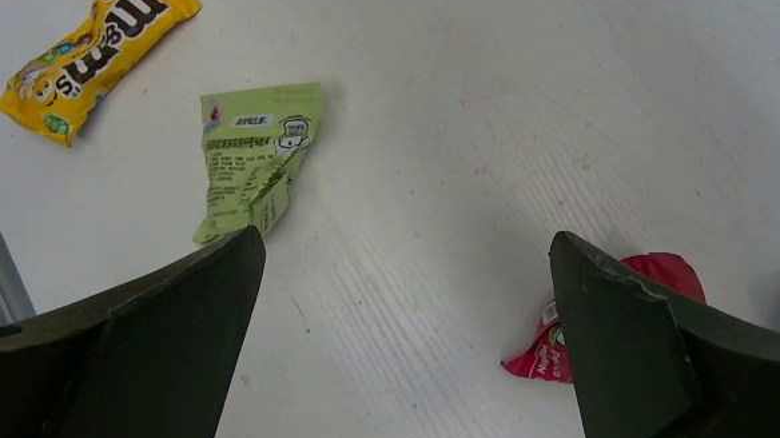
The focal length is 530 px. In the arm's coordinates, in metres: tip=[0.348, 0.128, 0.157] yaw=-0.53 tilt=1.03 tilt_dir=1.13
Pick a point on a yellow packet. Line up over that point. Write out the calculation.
Yellow packet: pixel (51, 96)
Spot straight below the gripper: (456, 250)
Error right in the image ~ -0.240 m
Error up in the image ~ 0.089 m
Image right, in the arm's axes = (cos(yaw), sin(yaw)) = (cos(-0.53), sin(-0.53)) = (0.863, -0.506)
Image up, in the arm's axes = (-sin(yaw), cos(yaw)) = (0.506, 0.863)
Move = error right * image right + error up * image up = -0.240 * (0.863, -0.506) + 0.089 * (0.506, 0.863) = (-0.162, 0.198) m
Goal = tip + move = (0.348, 0.128) + (-0.162, 0.198) = (0.186, 0.326) m
Distance to move = sqrt((-0.162)**2 + 0.198**2) = 0.256 m
Lined up already (within 0.02 m)? 0.256 >= 0.02, so no
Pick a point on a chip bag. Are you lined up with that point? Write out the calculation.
Chip bag: pixel (259, 134)
Spot straight below the gripper: (456, 250)
Error right in the image ~ -0.111 m
Error up in the image ~ 0.065 m
Image right, in the arm's axes = (cos(yaw), sin(yaw)) = (cos(-0.53), sin(-0.53)) = (0.863, -0.506)
Image up, in the arm's axes = (-sin(yaw), cos(yaw)) = (0.506, 0.863)
Move = error right * image right + error up * image up = -0.111 * (0.863, -0.506) + 0.065 * (0.506, 0.863) = (-0.063, 0.112) m
Goal = tip + move = (0.348, 0.128) + (-0.063, 0.112) = (0.285, 0.240) m
Distance to move = sqrt((-0.063)**2 + 0.112**2) = 0.129 m
Lined up (within 0.02 m)? 0.129 >= 0.02, so no
